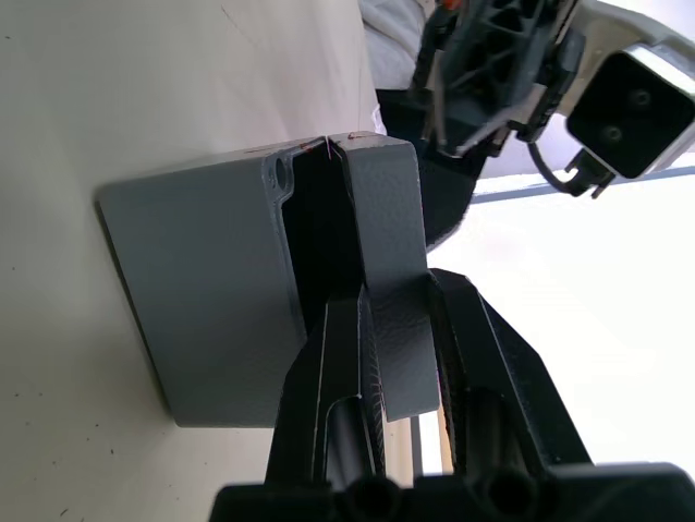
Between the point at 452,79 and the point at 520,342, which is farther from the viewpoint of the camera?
the point at 452,79

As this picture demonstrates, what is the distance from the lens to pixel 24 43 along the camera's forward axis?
8.2 cm

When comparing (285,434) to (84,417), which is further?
(84,417)

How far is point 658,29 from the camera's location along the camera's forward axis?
158 millimetres

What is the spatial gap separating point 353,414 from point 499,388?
22mm

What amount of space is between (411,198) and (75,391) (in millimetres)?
82

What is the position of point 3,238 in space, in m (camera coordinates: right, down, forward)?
(-0.061, -0.004, 0.075)

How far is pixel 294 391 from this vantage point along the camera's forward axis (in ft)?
0.219

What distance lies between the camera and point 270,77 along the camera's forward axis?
0.235 meters

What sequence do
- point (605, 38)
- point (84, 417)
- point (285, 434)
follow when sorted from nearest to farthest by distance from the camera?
1. point (285, 434)
2. point (84, 417)
3. point (605, 38)

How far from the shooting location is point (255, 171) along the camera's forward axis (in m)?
0.088

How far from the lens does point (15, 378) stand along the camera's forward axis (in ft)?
0.248

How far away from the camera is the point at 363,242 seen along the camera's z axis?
98mm

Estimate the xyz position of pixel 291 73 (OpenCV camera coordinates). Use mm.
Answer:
(-36, -120, 271)

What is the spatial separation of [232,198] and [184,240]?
0.050 feet

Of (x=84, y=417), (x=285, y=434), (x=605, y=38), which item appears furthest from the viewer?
(x=605, y=38)

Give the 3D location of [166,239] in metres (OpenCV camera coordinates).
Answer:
(-0.041, -0.005, 0.095)

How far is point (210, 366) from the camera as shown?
0.104 m

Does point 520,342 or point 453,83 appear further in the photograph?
point 453,83

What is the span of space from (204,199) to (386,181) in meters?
0.040

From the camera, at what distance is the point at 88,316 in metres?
0.091

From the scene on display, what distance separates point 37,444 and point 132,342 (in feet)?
0.094
